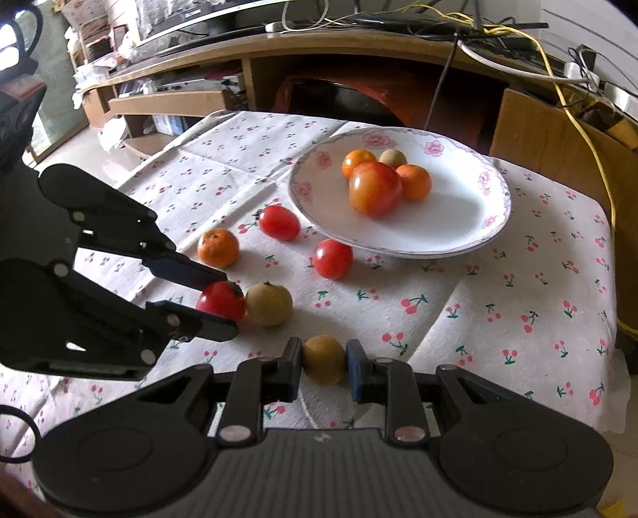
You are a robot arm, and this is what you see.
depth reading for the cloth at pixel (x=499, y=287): 7.2 inches.
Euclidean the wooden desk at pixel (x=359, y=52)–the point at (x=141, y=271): 14.4 inches.
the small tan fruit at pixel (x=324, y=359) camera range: 5.4 inches.
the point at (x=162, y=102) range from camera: 20.4 inches.
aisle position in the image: Not found.
